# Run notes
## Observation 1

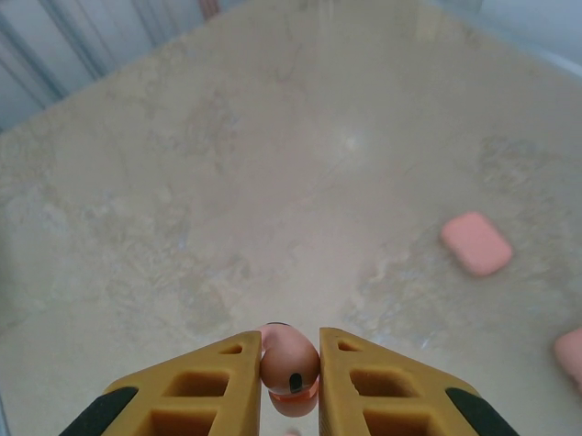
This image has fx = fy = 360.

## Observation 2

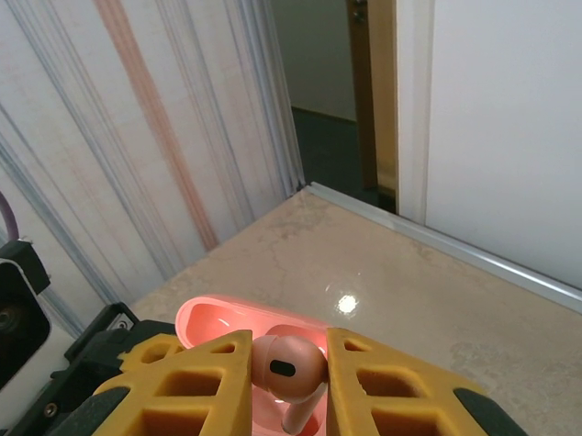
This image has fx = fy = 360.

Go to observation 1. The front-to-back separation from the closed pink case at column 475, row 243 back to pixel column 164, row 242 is 0.066 metres.
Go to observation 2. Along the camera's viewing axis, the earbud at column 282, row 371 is 0.082 metres out.
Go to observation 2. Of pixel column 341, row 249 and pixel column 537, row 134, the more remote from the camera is pixel column 341, row 249.
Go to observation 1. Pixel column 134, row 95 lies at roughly 0.522 metres from the camera.
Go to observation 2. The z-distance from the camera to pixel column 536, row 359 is 0.436 metres.
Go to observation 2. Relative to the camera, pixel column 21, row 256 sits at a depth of 0.138 metres.
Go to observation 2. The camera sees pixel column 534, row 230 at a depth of 0.569 metres.
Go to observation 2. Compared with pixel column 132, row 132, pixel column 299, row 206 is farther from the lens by 0.176 metres.
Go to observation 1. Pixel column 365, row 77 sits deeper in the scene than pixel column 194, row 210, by 0.068 metres.
